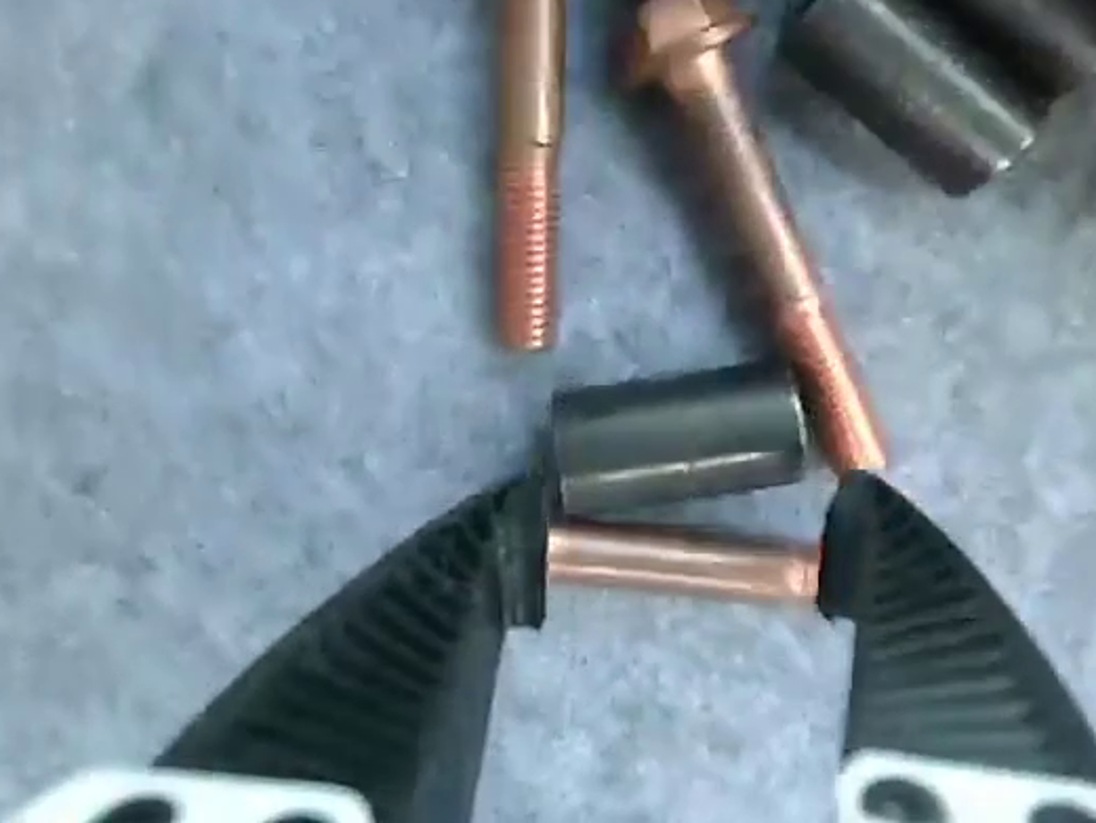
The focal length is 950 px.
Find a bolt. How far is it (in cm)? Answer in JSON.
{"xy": [682, 563], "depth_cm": 13.8}
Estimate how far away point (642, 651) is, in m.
0.148
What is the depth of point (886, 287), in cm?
14.1
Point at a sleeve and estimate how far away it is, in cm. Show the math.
Pixel: (676, 436)
Opposite edges: (555, 457), (806, 416)
Size in pixels = sqrt((806 - 555)^2 + (457 - 416)^2) = 254 px
True size: about 3.5 cm
Distance = focal length * true size / size in pixels = 950 * 3.5 / 254 = 13.1 cm
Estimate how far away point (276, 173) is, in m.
0.138
